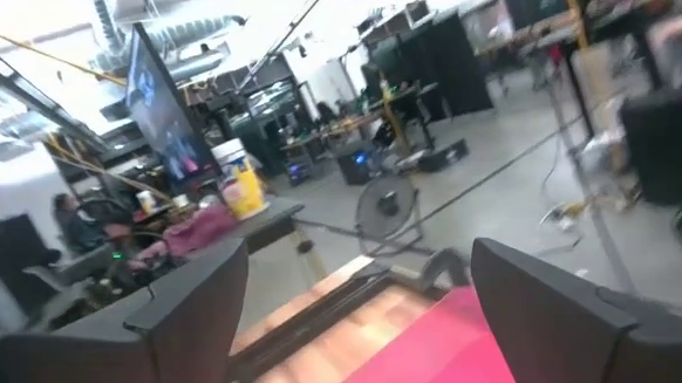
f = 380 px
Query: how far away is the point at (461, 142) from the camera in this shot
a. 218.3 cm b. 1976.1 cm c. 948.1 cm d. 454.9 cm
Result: d.
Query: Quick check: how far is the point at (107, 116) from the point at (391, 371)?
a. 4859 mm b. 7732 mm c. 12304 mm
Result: a.
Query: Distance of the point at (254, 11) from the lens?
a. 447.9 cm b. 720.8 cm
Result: a.
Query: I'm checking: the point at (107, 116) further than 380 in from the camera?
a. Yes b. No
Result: b.
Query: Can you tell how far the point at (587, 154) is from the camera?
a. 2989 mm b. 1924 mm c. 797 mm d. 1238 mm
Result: a.
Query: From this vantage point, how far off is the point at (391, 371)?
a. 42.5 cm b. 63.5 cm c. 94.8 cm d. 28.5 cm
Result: a.
